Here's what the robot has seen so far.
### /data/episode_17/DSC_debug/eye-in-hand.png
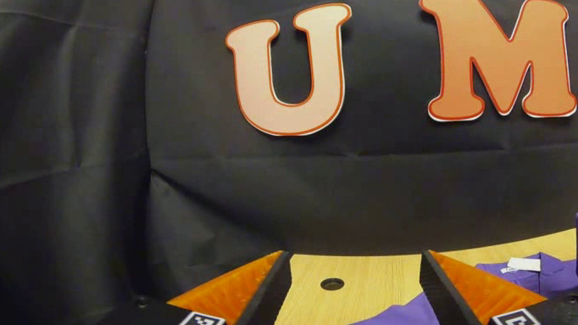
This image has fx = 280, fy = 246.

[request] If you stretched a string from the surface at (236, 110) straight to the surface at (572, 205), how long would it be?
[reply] approx. 102.3 centimeters
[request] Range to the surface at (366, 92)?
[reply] approx. 56.1 centimeters
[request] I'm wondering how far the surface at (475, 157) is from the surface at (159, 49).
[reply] approx. 104.0 centimeters
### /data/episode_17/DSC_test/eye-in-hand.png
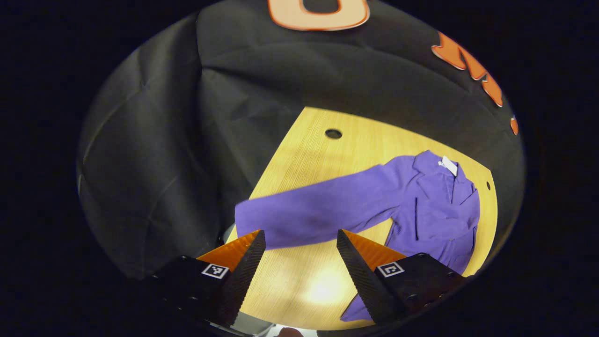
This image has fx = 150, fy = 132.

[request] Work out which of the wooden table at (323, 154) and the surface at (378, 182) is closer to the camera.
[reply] the surface at (378, 182)
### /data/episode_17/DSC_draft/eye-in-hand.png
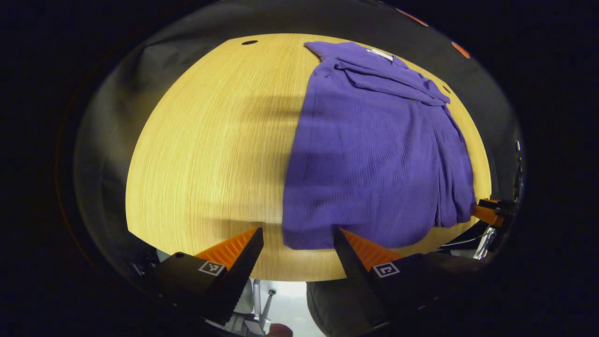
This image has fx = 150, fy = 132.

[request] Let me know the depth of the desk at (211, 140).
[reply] approx. 17.4 centimeters
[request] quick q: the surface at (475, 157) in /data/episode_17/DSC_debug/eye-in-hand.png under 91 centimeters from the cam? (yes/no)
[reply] yes
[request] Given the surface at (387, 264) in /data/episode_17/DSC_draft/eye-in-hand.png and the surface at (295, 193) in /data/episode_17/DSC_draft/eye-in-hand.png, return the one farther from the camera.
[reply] the surface at (295, 193) in /data/episode_17/DSC_draft/eye-in-hand.png
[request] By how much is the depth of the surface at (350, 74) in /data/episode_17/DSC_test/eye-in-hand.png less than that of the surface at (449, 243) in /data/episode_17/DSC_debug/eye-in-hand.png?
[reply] 24.8 centimeters
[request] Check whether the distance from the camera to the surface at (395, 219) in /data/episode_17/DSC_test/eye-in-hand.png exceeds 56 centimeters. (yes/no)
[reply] no
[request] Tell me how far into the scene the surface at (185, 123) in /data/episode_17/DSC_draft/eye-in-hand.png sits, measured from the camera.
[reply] approx. 17.9 centimeters
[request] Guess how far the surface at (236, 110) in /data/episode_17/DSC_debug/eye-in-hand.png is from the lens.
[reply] approx. 73.6 centimeters
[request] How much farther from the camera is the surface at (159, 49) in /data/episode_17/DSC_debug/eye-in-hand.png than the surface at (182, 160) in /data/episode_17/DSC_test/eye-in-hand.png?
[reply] 27.3 centimeters
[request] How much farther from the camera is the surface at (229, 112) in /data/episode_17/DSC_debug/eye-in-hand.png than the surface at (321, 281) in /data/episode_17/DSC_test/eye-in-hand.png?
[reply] 53.5 centimeters
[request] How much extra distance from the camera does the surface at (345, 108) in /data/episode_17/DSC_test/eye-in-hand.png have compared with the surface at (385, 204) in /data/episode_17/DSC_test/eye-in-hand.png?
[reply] approx. 21.5 centimeters
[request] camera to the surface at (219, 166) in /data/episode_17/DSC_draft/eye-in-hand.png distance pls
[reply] approx. 16.6 centimeters
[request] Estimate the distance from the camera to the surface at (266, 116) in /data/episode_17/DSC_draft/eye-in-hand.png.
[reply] approx. 18.8 centimeters
